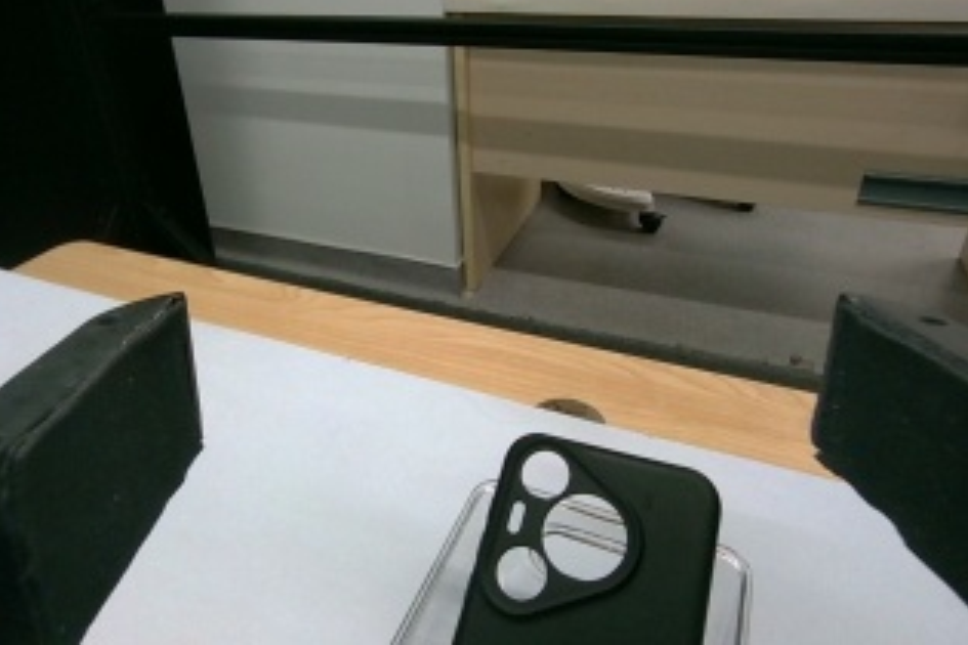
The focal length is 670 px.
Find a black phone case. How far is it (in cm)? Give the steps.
Pixel: (643, 606)
Opposite edges: (485, 537), (710, 569)
Size in pixels = √((710 − 485)² + (569 − 537)²) = 227 px
Physical size ≈ 7.5 cm
Depth = focal length × physical size ÷ size in pixels = 670 × 7.5 ÷ 227 = 22.1 cm
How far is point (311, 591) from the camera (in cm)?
30.3
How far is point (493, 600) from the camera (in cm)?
22.4
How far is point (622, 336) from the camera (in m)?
1.515
